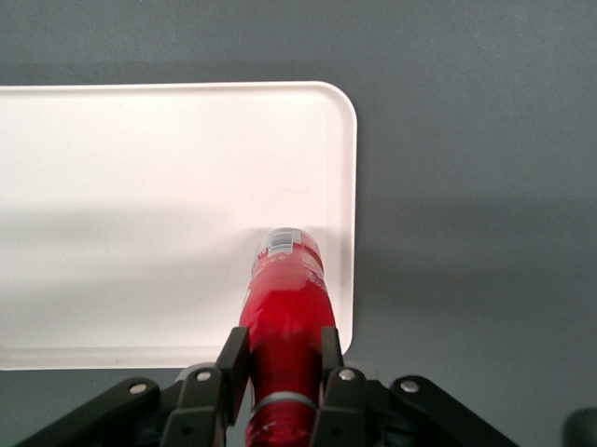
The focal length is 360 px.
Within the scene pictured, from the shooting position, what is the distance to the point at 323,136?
1.012 ft

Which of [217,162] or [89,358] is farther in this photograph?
[89,358]

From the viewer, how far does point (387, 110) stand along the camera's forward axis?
1.004ft

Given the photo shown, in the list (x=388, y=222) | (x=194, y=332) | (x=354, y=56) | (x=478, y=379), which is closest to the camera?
(x=354, y=56)

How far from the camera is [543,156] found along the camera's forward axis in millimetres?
319

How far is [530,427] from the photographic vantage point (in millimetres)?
402

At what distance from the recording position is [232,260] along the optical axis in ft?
1.107

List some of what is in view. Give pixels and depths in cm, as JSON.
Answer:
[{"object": "pale pinkish-beige tray", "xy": [141, 214], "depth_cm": 32.4}, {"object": "coke bottle", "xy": [282, 318], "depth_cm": 16.4}]

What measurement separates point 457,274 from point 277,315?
0.244m

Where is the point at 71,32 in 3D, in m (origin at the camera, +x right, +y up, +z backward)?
(-0.185, 0.154, -0.285)

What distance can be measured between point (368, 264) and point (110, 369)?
0.942ft

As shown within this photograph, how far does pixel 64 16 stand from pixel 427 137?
0.312 meters

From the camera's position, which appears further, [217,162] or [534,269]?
[534,269]

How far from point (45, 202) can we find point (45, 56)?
0.404 feet

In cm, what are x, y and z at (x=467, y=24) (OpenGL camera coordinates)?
(13.4, 16.2, -28.9)

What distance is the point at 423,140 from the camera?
0.313m

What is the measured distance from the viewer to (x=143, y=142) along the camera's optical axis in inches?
12.09

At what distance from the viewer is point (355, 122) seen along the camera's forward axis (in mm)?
303
